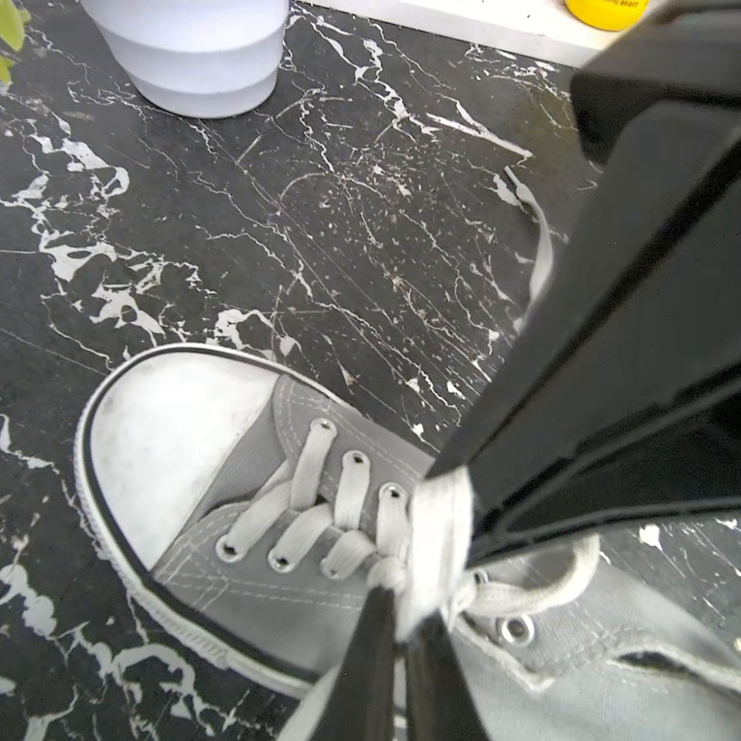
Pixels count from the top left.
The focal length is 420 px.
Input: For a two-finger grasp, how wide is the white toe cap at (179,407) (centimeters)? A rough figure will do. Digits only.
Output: 5
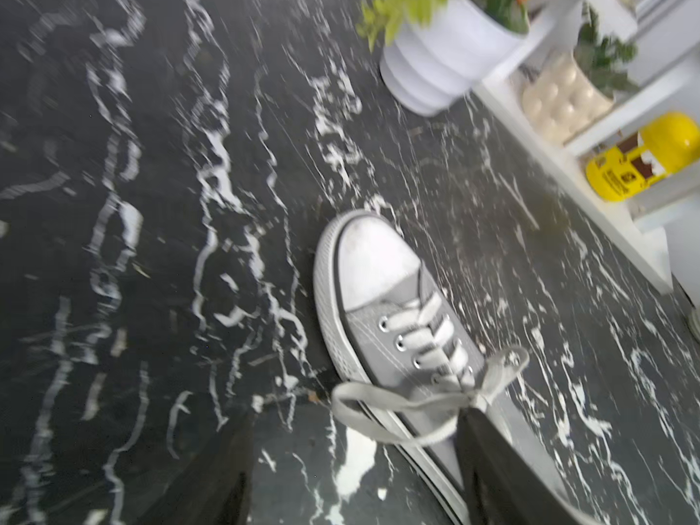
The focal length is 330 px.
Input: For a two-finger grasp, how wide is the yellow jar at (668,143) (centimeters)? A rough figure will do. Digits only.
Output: 7
